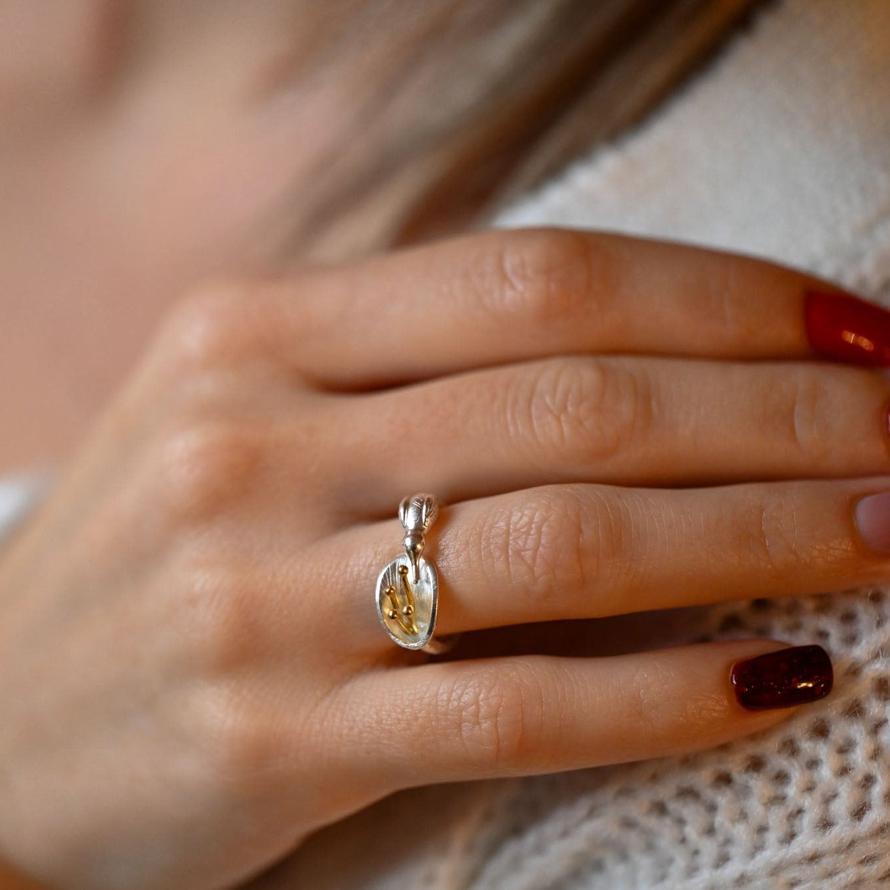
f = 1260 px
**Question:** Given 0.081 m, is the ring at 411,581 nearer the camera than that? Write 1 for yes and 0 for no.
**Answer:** 0

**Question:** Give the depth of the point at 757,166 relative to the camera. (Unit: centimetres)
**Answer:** 20.3 cm

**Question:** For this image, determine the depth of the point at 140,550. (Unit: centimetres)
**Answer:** 19.0 cm

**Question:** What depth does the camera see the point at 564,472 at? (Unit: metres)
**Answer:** 0.169 m

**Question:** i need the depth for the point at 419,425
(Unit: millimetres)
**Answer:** 173 mm

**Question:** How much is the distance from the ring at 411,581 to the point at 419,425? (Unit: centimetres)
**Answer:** 2.3 cm

